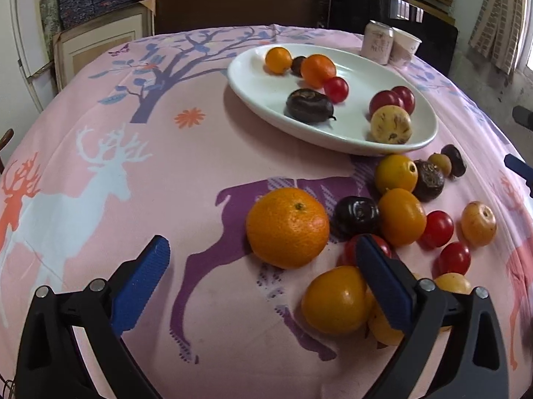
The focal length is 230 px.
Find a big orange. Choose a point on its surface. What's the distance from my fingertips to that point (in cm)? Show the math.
Where the fingertips would meet: pixel (261, 234), depth ≈ 13.1 cm
Big orange: pixel (286, 224), depth ≈ 11.3 cm
Ahead = object depth - fingertip depth = 11.3 - 13.1 = -1.8 cm
Right of the fingertips ≈ 1.3 cm
Down from the fingertips ≈ -1.0 cm
Straight-line distance = √(ahead² + right² + down²) = √((-1.8)² + 1.3² + (-1.0)²) = 2.4 cm
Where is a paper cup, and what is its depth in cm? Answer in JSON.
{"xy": [405, 44], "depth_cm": 34.5}
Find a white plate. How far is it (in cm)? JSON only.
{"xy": [264, 92], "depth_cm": 24.6}
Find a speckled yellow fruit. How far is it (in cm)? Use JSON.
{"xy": [395, 170], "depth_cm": 14.6}
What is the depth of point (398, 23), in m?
1.71
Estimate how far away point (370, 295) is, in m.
0.09
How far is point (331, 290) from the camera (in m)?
0.09
